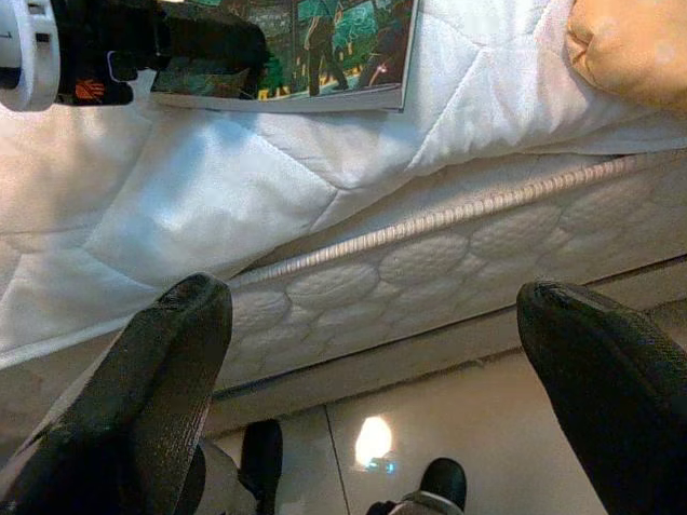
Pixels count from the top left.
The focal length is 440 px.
[request] Which one's further back, the spot at 146,312 or the spot at 224,164?
[reply] The spot at 224,164
[request] does the spot at 663,55 sit closer to the lens than the spot at 667,265 does
True or false?
[reply] True
[request] How do the spot at 358,424 and the spot at 233,171 compare, which is closer to the camera?
[reply] The spot at 233,171
[request] Distance of the spot at 565,364 from the lens in inches?
[reply] 3.3 in
